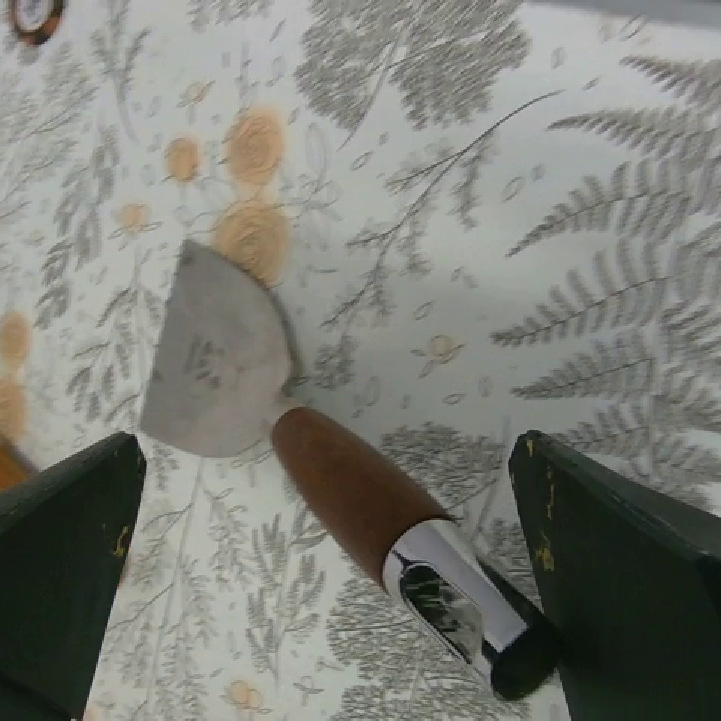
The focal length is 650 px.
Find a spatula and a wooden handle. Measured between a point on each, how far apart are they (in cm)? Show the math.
Spatula: pixel (218, 406), depth ≈ 28.2 cm
Wooden handle: pixel (368, 502), depth ≈ 14.8 cm
Difference across the image ≈ 5.9 cm
Depth difference = 28.2 − 14.8 = 13.4 cm
Straight-line distance = √(difference across the image² + depth difference²) = √(5.9² + 13.4²) = 14.6 cm
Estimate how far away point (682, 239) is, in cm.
19.6
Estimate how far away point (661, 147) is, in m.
0.198
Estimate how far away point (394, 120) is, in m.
0.240
